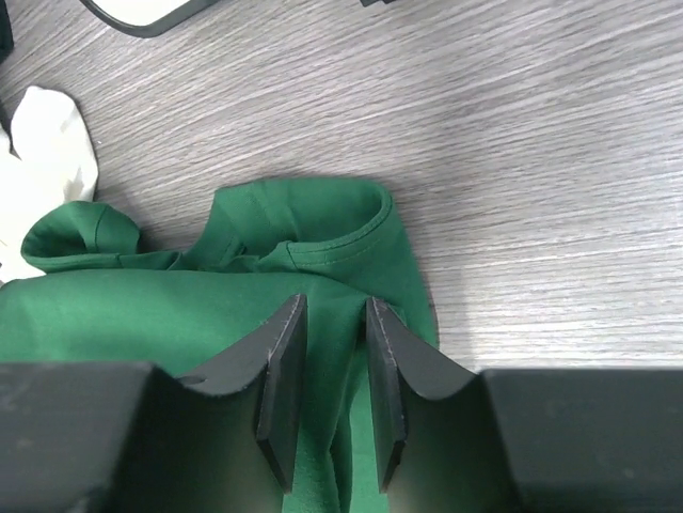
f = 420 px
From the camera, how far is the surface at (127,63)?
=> 237 millimeters.
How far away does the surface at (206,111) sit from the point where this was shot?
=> 222 millimeters.
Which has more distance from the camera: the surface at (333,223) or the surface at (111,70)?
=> The surface at (111,70).
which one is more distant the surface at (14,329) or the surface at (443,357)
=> The surface at (14,329).
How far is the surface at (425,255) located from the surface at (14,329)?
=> 223 millimeters.
